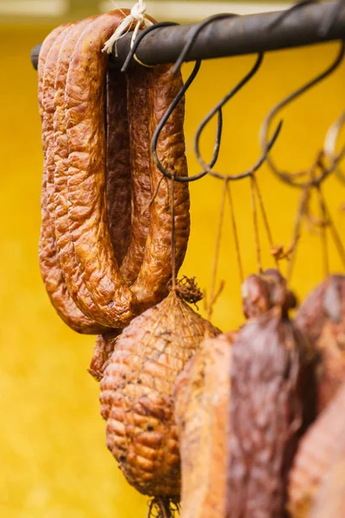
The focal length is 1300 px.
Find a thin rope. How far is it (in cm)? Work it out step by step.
Pixel: (217, 253)
Endpoints: (209, 320), (226, 179)
Size in the image = sqrt((226 - 209)^2 + (320 - 179)^2) = 142 px
Physical size ≈ 11.9 cm
Depth = focal length * physical size / size in the image = 1300 * 11.9 / 142 = 108.9 cm
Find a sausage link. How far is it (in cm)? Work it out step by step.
Pixel: (93, 177)
Endpoints: (85, 29), (103, 322)
Size in the image = sqrt((103 - 85)^2 + (322 - 29)^2) = 294 px
Physical size ≈ 29.1 cm
Depth = focal length * physical size / size in the image = 1300 * 29.1 / 294 = 128.7 cm
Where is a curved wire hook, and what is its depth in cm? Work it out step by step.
Pixel: (178, 98)
Endpoints: (177, 180), (201, 22)
Size in the image = sqrt((201 - 177)^2 + (180 - 22)^2) = 160 px
Physical size ≈ 13.6 cm
Depth = focal length * physical size / size in the image = 1300 * 13.6 / 160 = 110.5 cm
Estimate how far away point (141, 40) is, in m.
1.23
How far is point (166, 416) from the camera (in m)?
1.10
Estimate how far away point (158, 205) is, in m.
1.28
